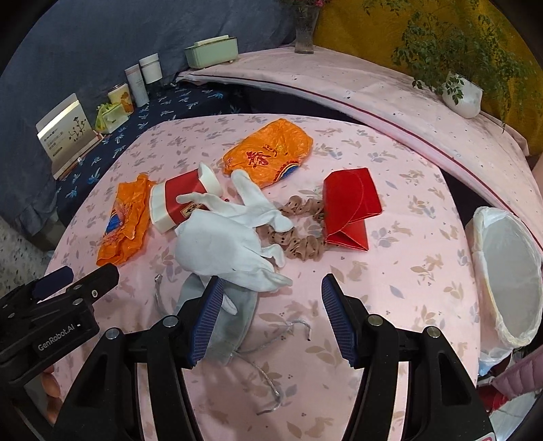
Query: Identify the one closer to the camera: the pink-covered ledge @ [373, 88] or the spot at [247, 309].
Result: The spot at [247, 309]
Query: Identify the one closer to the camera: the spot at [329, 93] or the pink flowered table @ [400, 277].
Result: The pink flowered table @ [400, 277]
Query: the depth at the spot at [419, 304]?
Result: ~16.7 cm
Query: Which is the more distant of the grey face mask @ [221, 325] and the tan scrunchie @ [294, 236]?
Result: The tan scrunchie
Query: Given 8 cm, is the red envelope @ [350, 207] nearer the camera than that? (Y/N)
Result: N
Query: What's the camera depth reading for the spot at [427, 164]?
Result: ~29.3 cm
